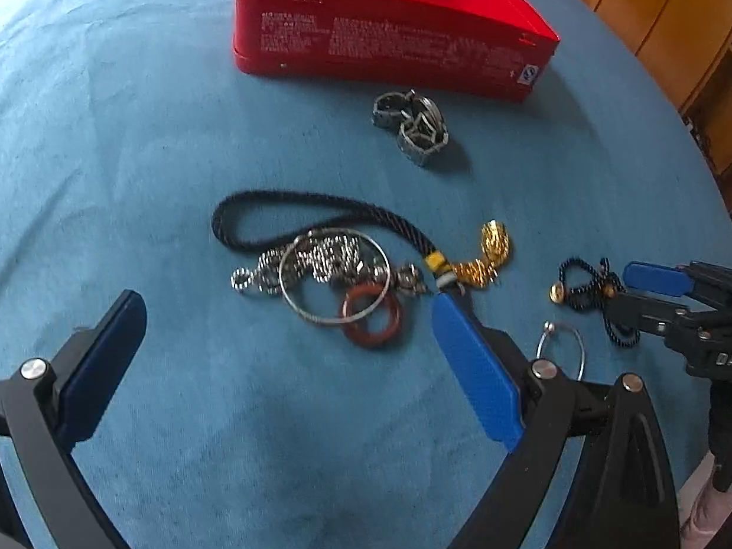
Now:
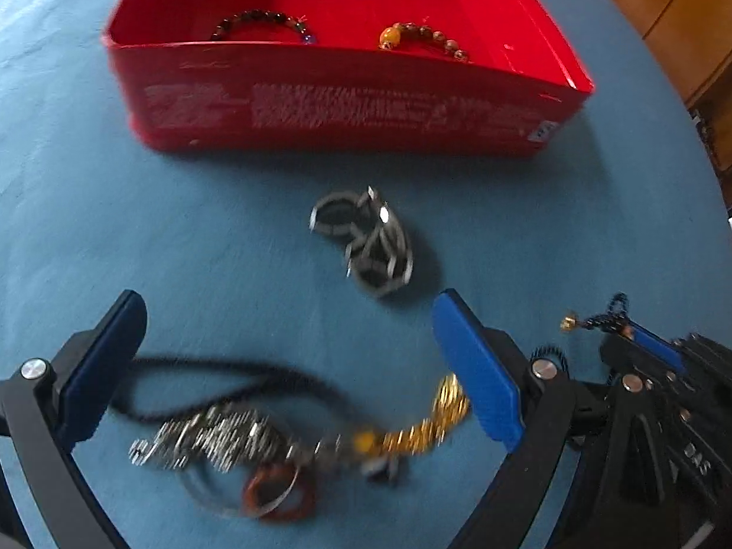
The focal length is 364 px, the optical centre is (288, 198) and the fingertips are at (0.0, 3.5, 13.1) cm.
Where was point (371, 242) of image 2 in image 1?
[417, 122]
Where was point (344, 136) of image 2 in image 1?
[388, 70]
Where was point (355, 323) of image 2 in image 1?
[412, 181]
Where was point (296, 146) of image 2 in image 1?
[354, 73]
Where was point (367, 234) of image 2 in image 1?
[413, 117]
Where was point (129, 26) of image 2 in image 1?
out of view
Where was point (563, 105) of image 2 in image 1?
[538, 50]
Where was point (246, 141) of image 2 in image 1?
[319, 69]
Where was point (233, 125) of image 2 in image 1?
[315, 52]
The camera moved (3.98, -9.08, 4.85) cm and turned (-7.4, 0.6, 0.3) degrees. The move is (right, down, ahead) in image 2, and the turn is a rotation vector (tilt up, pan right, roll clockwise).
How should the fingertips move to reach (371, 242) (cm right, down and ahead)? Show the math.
In image 1: (417, 122)
Lens distortion: small
Without the rotation = (417, 122) rotated by (7.4, -0.6, -0.3) degrees = (417, 71)
Shift in y = 71 − 242 = -171 px
Pixels from centre = 71 − 198 = -127 px
Depth = (focal length × move down − pixels from centre × move ahead) ÷ shift = (364 × (-9.08) − (-127) × 4.85) ÷ (-171) = (-3305.12 − (-615.95)) ÷ (-171) = -2689.17 ÷ (-171) = 15.7 cm
Right of the camera ≈ 3.7 cm
Down from the camera ≈ 2.0 cm
From the fingertips = (right, down, depth) − fingertips = (3.7, 2.0, 15.7) − (0.0, 3.5, 13.1) = (3.7, -1.5, 2.6) cm
Between the fingers? no
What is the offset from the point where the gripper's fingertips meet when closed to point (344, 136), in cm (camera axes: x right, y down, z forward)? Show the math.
In image 1: (388, 70)
Lens distortion: too large to triangulate
Depth by eye ≈ 17.1 cm
Right of the camera = (x − centre x) × depth ÷ focal length = (344 − 288) × 17.1 ÷ 364 = 2.6 cm
Down from the camera = (y − centre y) × depth ÷ focal length = (136 − 198) × 17.1 ÷ 364 = -2.9 cm
From the fingertips = (right, down, depth) − fingertips = (2.6, -2.9, 17.1) − (0.0, 3.5, 13.1) = (2.6, -6.4, 4.0) cm
Between the fingers? no
